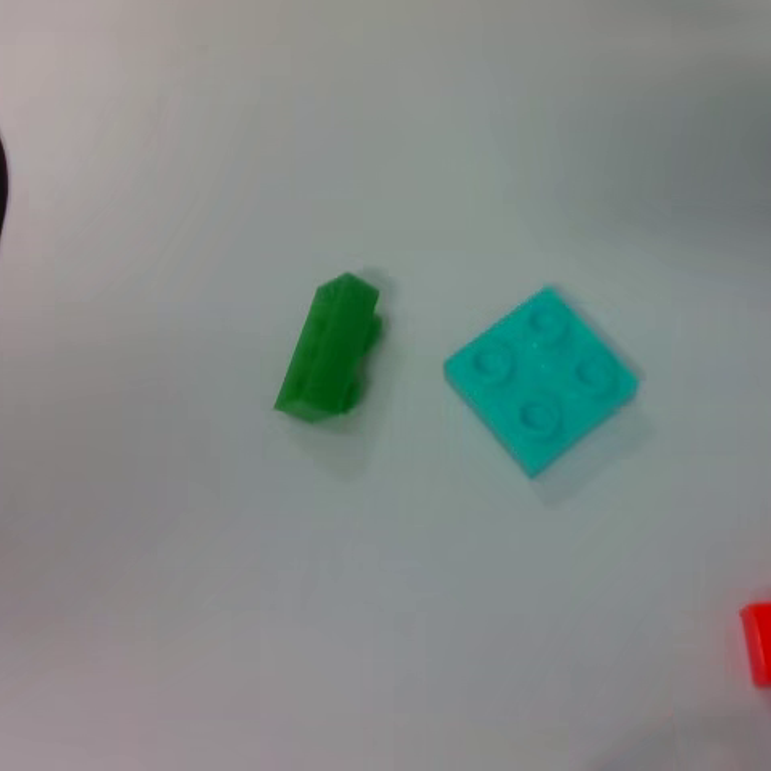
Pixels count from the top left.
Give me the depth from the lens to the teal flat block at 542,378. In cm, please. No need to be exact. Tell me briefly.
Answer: Close to 22 cm.
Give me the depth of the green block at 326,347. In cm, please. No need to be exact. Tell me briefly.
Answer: Close to 21 cm.
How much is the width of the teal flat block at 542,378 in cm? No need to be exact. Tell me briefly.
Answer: Just about 3 cm.
